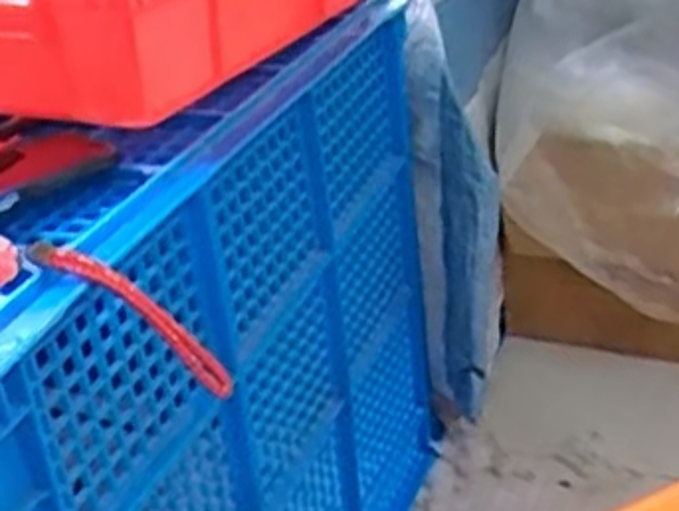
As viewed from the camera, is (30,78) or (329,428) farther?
(329,428)

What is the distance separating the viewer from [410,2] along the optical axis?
98.1 cm

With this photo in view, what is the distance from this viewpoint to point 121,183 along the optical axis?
667 mm

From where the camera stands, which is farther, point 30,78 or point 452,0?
point 452,0

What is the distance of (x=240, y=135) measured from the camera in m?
0.720

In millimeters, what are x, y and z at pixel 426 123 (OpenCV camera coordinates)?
(80, -121, 1011)

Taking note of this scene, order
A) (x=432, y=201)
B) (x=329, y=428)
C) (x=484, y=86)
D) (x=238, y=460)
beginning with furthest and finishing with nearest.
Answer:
(x=484, y=86) > (x=432, y=201) > (x=329, y=428) > (x=238, y=460)

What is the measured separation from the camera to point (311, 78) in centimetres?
78.3

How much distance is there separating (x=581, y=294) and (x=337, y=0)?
59.7 cm

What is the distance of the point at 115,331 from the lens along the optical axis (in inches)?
24.53

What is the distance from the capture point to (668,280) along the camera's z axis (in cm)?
115.8

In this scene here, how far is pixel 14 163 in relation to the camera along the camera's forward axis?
0.682 metres

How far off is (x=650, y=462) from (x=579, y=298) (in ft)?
0.835

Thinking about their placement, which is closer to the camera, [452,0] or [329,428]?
[329,428]

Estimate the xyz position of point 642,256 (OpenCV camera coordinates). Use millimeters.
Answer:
(326, 1, 1183)

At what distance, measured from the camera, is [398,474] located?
1081 mm

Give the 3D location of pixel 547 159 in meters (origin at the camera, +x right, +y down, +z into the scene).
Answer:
(0.219, -0.101, 1.162)

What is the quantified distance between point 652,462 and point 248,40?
2.140 feet

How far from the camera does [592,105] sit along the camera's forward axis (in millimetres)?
1104

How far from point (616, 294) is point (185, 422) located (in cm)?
64.1

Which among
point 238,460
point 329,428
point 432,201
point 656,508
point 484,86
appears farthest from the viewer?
point 484,86

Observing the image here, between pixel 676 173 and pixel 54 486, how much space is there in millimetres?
775

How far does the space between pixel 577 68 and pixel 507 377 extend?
13.92 inches
